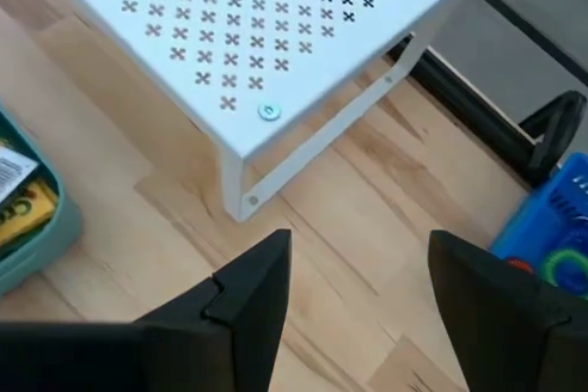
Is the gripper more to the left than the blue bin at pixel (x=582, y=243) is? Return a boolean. true
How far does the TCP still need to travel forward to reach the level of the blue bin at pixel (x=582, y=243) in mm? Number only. 196
